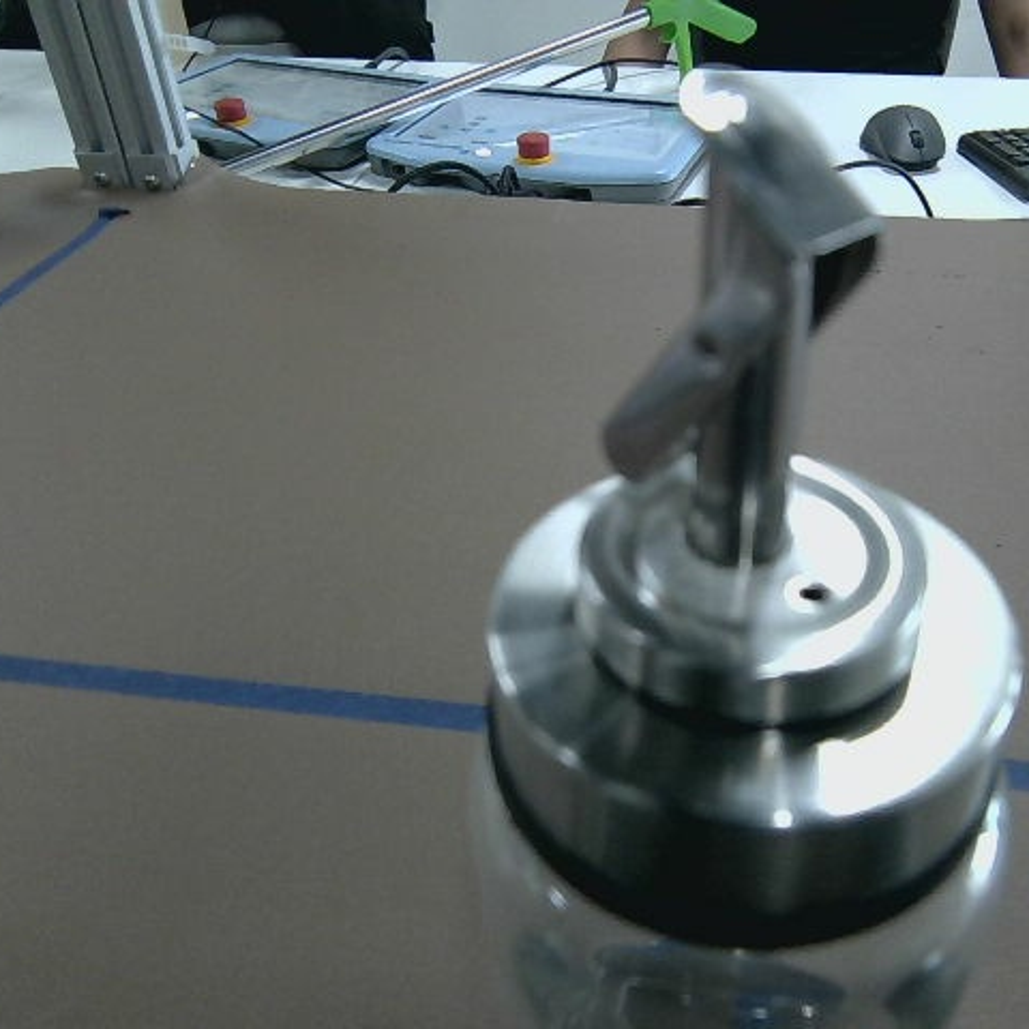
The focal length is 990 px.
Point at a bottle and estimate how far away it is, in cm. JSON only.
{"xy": [740, 798], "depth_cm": 8.2}
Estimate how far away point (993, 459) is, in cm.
39.7
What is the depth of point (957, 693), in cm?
9.0
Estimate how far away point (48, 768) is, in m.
0.282
